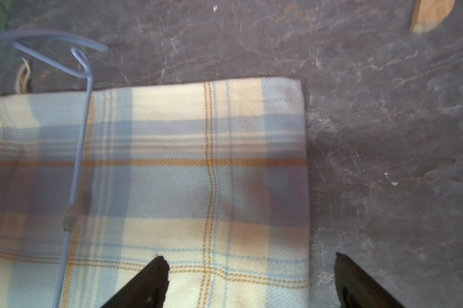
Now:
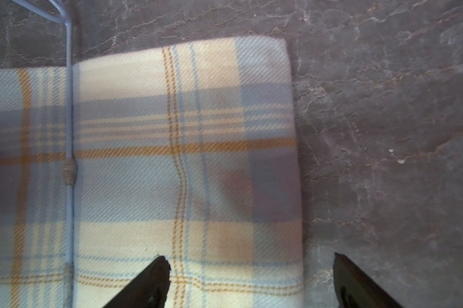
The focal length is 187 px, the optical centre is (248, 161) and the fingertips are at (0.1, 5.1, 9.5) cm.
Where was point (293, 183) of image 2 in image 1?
[303, 195]
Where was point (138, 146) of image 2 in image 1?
[180, 158]
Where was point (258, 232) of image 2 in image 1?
[273, 233]
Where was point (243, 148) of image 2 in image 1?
[264, 164]
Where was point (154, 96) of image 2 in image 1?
[195, 120]
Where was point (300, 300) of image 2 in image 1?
[306, 294]
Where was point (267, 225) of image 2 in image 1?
[281, 228]
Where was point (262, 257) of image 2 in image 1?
[276, 254]
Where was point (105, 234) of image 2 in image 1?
[148, 228]
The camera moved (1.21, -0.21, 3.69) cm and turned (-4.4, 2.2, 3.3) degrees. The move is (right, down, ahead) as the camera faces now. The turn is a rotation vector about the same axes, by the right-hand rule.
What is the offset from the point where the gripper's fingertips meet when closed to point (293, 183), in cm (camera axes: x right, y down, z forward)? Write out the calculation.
In image 1: (303, 195)
Lens distortion: small
Without the rotation = (303, 195) rotated by (4.4, -2.2, -3.3) degrees = (296, 177)
Shift in y = 177 - 183 = -6 px, too small to triangulate
Estimated depth ≈ 15.3 cm
Right of the camera = (x - centre x) * depth / focal length = (293 - 248) * 15.3 / 187 = 3.7 cm
Down from the camera = (y - centre y) * depth / focal length = (183 - 161) * 15.3 / 187 = 1.8 cm
Offset = (right, down, depth) - fingertips = (3.7, 1.8, 15.3) - (0.1, 5.1, 9.5) = (3.6, -3.3, 5.8) cm
Between the fingers? no
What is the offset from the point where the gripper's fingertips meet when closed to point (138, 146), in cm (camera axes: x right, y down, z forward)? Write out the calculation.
In image 1: (180, 158)
Lens distortion: small
Without the rotation = (180, 158) rotated by (4.4, -2.2, -3.3) degrees = (171, 148)
Shift in x = 171 - 138 = 33 px
Pixels from centre = 171 - 248 = -77 px
Depth = (focal length * move right - pixels from centre * move ahead) / shift = (187 * 1.21 - (-77) * 3.69) / 33 = (226.27 - (-284.13)) / 33 = 510.4 / 33 = 15.5 cm
Right of the camera = (x - centre x) * depth / focal length = (138 - 248) * 15.5 / 187 = -9.1 cm
Down from the camera = (y - centre y) * depth / focal length = (146 - 161) * 15.5 / 187 = -1.2 cm
Offset = (right, down, depth) - fingertips = (-9.1, -1.2, 15.5) - (0.1, 5.1, 9.5) = (-9.2, -6.3, 6.0) cm
Between the fingers? no
